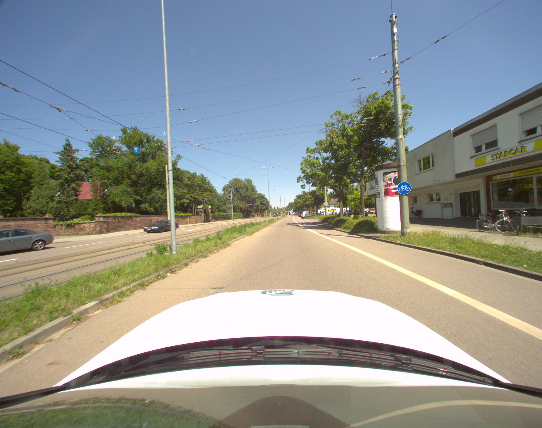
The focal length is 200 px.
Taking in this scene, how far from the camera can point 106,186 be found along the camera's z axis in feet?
125

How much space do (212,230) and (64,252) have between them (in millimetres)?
12384

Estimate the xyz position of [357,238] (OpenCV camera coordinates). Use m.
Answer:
(4.59, 1.42, 11.33)

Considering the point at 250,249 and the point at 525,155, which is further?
the point at 525,155

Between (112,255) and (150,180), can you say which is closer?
(112,255)

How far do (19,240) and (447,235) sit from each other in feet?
72.9

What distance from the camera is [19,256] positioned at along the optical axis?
1073 cm

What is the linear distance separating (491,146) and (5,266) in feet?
83.4

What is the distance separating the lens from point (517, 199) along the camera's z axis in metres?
14.5

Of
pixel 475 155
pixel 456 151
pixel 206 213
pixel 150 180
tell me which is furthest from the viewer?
pixel 206 213

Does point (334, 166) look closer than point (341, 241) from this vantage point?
No

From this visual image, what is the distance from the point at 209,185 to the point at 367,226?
41666 mm

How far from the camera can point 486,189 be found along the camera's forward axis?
14.8 metres

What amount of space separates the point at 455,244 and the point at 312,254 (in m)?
5.23

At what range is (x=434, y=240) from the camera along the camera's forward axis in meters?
8.19

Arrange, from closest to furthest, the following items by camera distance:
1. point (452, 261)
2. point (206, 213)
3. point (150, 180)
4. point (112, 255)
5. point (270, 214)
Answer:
1. point (452, 261)
2. point (112, 255)
3. point (270, 214)
4. point (150, 180)
5. point (206, 213)

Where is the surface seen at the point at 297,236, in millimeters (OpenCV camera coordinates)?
(1465, 1533, 13317)

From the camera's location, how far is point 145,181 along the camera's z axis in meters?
39.2

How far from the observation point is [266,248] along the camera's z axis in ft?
29.3

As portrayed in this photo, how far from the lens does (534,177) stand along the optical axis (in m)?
11.8

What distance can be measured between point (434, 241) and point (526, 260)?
3.06m

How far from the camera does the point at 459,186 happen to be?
1695cm

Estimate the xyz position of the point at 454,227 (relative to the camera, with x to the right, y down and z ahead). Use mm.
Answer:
(10699, 858, 12046)
